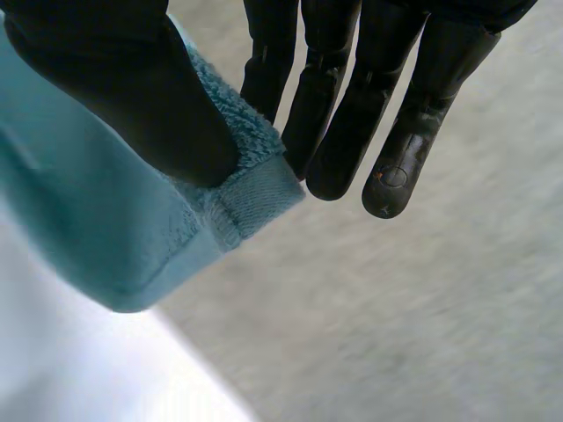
depth at the surface at (170, 318) (cm)	62
more distant: the surface at (336, 309) or the surface at (91, 330)	surface at (336, 309)
farther from camera (the surface at (113, 361) vs the surface at (492, 317))	surface at (492, 317)
spatial distance the surface at (170, 318) to the surface at (113, 361) (cm)	15
